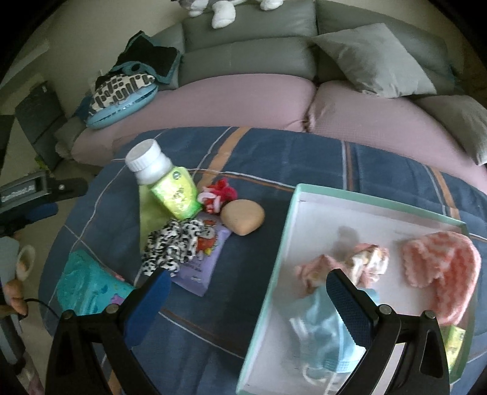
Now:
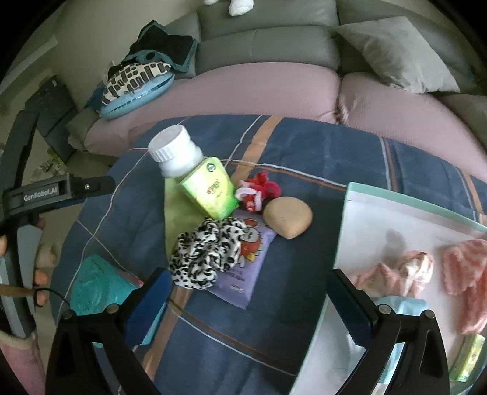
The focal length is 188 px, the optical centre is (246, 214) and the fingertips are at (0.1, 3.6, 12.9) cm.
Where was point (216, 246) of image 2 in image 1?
[176, 241]
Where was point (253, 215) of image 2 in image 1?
[212, 216]
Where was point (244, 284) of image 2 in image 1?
[202, 275]
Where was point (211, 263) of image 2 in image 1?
[172, 255]
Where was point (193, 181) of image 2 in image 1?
[161, 187]
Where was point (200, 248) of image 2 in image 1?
[163, 242]
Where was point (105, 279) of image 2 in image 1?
[87, 268]
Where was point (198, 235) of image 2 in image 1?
[162, 231]
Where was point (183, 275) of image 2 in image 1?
[151, 266]
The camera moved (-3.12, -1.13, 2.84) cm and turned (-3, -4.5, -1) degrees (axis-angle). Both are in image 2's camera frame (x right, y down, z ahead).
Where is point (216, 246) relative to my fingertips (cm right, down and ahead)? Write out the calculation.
Match in image 1: (176, 241)
Lens distortion: too large to triangulate
Depth by eye ≈ 15.9 cm
Right of the camera = (x - centre x) · depth / focal length = (216 - 246) · 15.9 / 188 = -2.5 cm
Down from the camera = (y - centre y) · depth / focal length = (246 - 214) · 15.9 / 188 = 2.7 cm
From the fingertips = (right, down, depth) - fingertips = (-2.5, 2.7, 15.9) - (0.1, 3.6, 12.9) = (-2.6, -0.9, 3.0) cm
Is that point where the fingertips would close? no
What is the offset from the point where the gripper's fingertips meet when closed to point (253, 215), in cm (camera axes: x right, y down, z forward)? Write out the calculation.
Match in image 1: (212, 216)
Lens distortion: small
With the camera's turn undone = (212, 216) rotated by (3, 4.5, 1) degrees = (227, 206)
Disparity in x = 227 - 253 = -26 px
Pixels from centre = 227 - 246 = -19 px
Depth = (focal length · move right - pixels from centre · move ahead) / disparity = (188 · (-3.12) - (-19) · 2.84) / (-26) = (-586.56 - (-53.96)) / (-26) = -532.6 / (-26) = 20.5 cm
Right of the camera = (x - centre x) · depth / focal length = (253 - 246) · 20.5 / 188 = 0.8 cm
Down from the camera = (y - centre y) · depth / focal length = (215 - 214) · 20.5 / 188 = 0.1 cm
From the fingertips = (right, down, depth) - fingertips = (0.8, 0.1, 20.5) - (0.1, 3.6, 12.9) = (0.7, -3.5, 7.6) cm
Is that point where the fingertips would close? no
